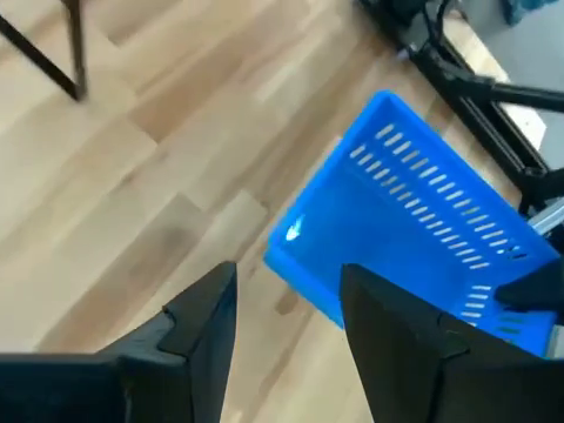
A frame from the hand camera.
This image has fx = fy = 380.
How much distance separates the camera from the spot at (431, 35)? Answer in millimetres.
546 millimetres

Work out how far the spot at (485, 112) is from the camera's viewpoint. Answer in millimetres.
612 millimetres

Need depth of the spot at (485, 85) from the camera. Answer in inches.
22 inches

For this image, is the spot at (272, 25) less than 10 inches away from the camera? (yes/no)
no

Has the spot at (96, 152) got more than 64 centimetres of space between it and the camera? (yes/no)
no

